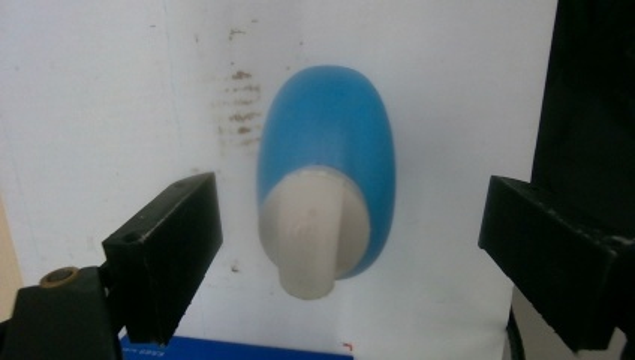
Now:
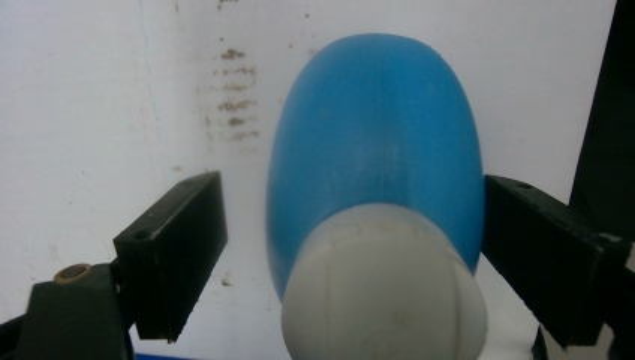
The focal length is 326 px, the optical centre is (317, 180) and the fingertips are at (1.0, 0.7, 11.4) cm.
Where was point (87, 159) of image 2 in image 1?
[121, 163]
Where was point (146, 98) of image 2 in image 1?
[170, 112]
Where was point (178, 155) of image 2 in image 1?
[196, 159]
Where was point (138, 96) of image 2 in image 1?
[164, 110]
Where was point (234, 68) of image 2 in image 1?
[242, 86]
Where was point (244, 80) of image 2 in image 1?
[251, 96]
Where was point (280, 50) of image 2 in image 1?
[280, 71]
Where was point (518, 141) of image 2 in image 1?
[481, 143]
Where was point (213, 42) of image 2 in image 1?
[225, 66]
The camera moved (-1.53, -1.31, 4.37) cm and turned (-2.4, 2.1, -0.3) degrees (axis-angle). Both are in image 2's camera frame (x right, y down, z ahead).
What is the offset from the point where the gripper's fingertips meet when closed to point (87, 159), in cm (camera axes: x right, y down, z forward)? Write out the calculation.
Same point in image 1: (121, 163)
Lens distortion: small
With the camera's turn undone = (121, 163) rotated by (2.4, -2.1, 0.3) degrees = (104, 148)
Disparity in x = 104 - 87 = 17 px
Pixels from centre = 104 - 317 = -213 px
Depth = (focal length · move right - pixels from centre · move ahead) / disparity = (326 · (-1.53) - (-213) · 4.37) / 17 = (-498.78 - (-930.81)) / 17 = 432.03 / 17 = 25.4 cm
Right of the camera ≈ -18.1 cm
Down from the camera ≈ -1.6 cm
From the fingertips = (right, down, depth) - fingertips = (-18.1, -1.6, 25.4) - (1.0, 0.7, 11.4) = (-19.1, -2.3, 14.0) cm
Would closing now pinch that exact spot? no
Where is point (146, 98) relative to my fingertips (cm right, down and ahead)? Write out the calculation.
Same point in image 1: (170, 112)
Lens distortion: small
With the camera's turn undone = (170, 112) rotated by (2.4, -2.1, 0.3) degrees = (154, 95)
Disparity in x = 154 - 146 = 8 px, too small to triangulate
Estimated depth ≈ 23.6 cm
Right of the camera = (x - centre x) · depth / focal length = (146 - 317) · 23.6 / 326 = -12.4 cm
Down from the camera = (y - centre y) · depth / focal length = (98 - 180) · 23.6 / 326 = -5.9 cm
From the fingertips = (right, down, depth) - fingertips = (-12.4, -5.9, 23.6) - (1.0, 0.7, 11.4) = (-13.4, -6.6, 12.2) cm
Would closing now pinch that exact spot? no
